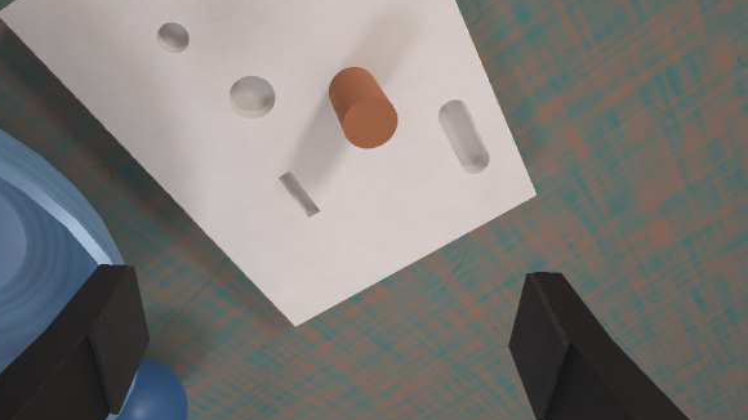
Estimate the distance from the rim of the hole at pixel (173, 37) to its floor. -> 0.5 centimeters
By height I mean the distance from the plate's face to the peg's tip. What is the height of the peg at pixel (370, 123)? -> 2.2 centimeters
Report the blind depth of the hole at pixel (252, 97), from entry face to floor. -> 0.6 centimeters
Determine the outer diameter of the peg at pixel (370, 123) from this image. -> 1.4 centimeters
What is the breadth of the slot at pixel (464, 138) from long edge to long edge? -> 0.9 centimeters
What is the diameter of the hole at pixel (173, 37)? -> 0.8 centimeters
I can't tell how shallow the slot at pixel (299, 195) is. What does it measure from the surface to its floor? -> 0.4 centimeters
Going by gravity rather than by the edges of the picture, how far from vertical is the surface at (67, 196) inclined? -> 16°
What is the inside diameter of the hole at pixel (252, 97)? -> 1.3 centimeters
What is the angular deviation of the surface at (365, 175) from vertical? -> 90°
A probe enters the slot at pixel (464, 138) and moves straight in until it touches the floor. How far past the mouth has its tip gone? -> 0.5 centimeters
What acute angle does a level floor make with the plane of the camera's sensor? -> 37°
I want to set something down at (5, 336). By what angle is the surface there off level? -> 38°
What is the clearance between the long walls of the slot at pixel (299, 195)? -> 0.4 centimeters
